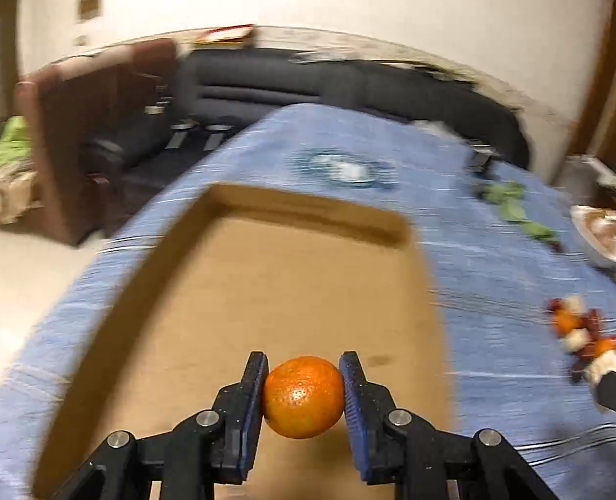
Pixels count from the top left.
The depth of the open cardboard tray at (x=217, y=266) is 24 cm.
Relative to the orange at (x=304, y=396), pixel (x=530, y=188) is further back by 45 cm.
The direct distance between pixel (x=530, y=188) and the orange at (x=304, y=396) works out to 71 cm.
